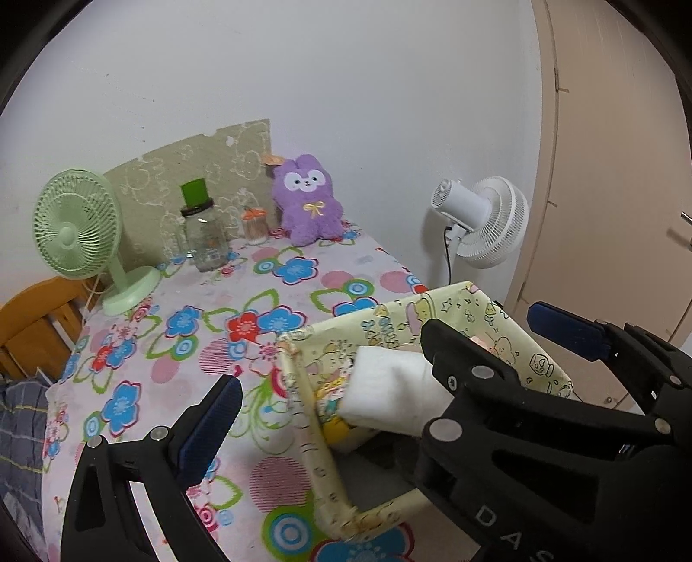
Q1. At what distance from the camera does the surface at (424, 204) appear?
A1. 79.2 cm

Q2. Camera-to-surface at (254, 516) range?
A2. 16.7 cm

Q3. What's the additional depth of the surface at (209, 363) compared with the surface at (388, 519)?
A3. 21.1 cm

Q4. what is distance of the surface at (548, 192) to the camera
A4. 81.1 cm

Q5. Need depth of the surface at (149, 210) from the camera.
A5. 48.4 cm

Q6. What's the z-distance of the surface at (146, 268) from the camera?
A6. 50.5 cm

Q7. Measure the surface at (209, 363) to the surface at (254, 516), straight line.
A7. 20.6 cm

Q8. distance between the surface at (548, 192) and the surface at (149, 210)?
A8. 138.2 cm

